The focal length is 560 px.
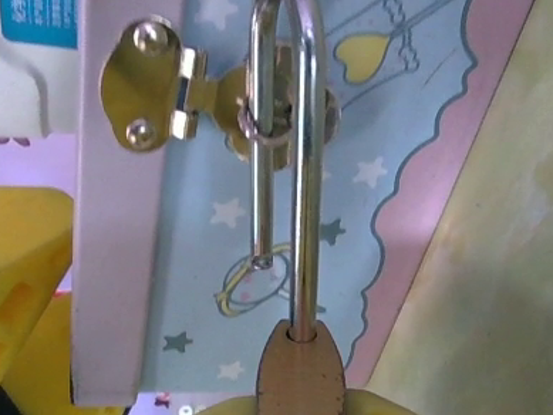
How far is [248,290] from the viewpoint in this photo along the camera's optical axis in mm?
126

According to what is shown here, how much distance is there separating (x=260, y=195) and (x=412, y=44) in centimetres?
3.8

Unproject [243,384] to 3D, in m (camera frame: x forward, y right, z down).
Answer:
(0.146, -0.009, 0.047)

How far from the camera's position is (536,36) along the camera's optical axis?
0.312 ft

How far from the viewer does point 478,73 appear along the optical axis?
10.4 centimetres

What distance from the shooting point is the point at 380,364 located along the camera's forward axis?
0.144 meters

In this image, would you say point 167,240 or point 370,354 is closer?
point 167,240

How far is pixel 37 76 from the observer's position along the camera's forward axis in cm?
23.1

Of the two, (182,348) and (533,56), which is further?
(182,348)

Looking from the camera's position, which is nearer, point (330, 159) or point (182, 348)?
point (330, 159)

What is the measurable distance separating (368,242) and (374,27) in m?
0.049

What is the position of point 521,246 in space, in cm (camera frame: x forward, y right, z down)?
(9.4, 4.2, 0.7)

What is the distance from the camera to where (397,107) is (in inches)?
4.10

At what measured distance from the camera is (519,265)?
94 millimetres

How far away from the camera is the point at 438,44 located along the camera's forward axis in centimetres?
9.8

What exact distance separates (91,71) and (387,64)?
5.0cm

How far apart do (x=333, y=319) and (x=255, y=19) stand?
0.262ft

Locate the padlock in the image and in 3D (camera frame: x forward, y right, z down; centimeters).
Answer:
(303, 375), at (7.9, 0.4, 2.4)
